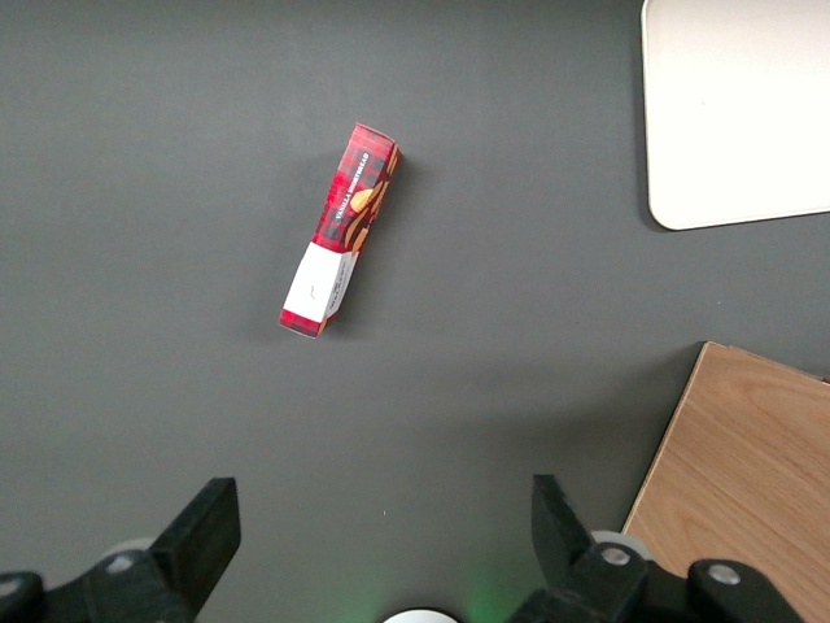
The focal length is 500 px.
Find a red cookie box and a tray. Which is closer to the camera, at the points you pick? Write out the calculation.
Red cookie box: at (340, 227), depth ≈ 47.8 cm
Tray: at (739, 117), depth ≈ 55.5 cm
Depths: 47.8 < 55.5
Closer to the camera: red cookie box
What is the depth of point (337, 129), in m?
0.563
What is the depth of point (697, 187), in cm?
56.9
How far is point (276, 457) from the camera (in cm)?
63.4
